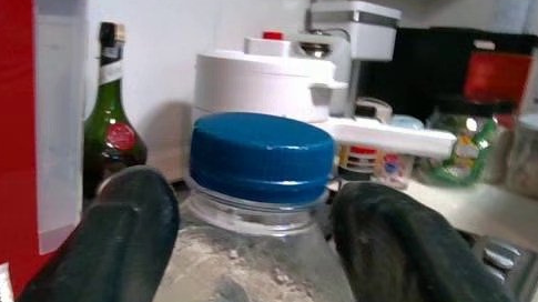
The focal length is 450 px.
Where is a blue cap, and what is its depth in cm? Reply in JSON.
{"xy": [249, 155], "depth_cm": 9.0}
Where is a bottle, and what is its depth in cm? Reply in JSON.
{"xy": [113, 149], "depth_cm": 52.8}
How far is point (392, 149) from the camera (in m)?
0.606
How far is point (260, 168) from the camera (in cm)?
9.0
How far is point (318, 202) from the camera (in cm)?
10.1
